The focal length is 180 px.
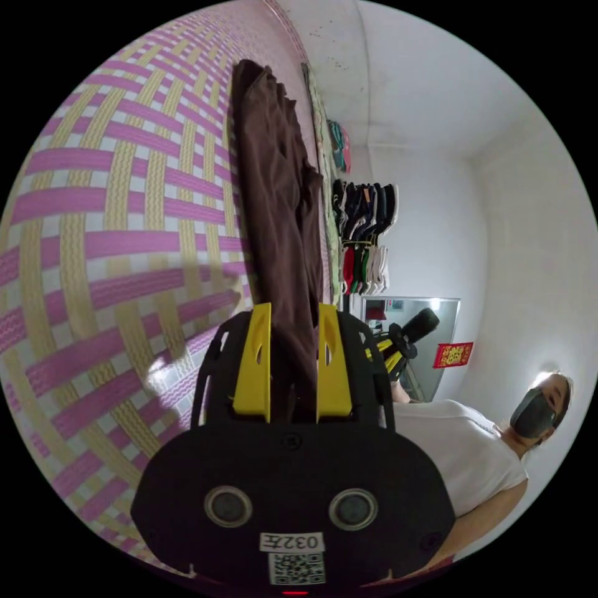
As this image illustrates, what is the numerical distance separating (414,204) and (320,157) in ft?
6.372

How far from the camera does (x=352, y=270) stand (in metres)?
1.189

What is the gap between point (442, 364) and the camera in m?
2.269

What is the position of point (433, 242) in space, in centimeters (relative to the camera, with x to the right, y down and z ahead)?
(195.6, -93.2, 203.6)

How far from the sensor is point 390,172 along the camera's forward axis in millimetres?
1909

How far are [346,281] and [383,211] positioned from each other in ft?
1.945

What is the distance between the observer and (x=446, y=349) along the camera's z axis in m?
2.208

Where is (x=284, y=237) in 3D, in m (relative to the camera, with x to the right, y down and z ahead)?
(-0.026, -0.108, 0.264)

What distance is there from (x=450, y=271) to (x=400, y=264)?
0.857m

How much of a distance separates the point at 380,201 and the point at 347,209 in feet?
0.930

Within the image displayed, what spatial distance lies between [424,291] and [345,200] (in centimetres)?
208.4

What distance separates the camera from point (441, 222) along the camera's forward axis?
1915 mm

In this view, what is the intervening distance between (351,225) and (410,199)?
5.395 ft

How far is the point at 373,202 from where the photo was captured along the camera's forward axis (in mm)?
1077

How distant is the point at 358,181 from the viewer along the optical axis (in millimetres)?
2057

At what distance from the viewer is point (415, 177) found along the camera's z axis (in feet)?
6.001

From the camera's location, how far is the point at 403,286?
2.377m

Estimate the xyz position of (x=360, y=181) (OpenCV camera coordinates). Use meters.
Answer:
(0.860, -1.769, 2.050)
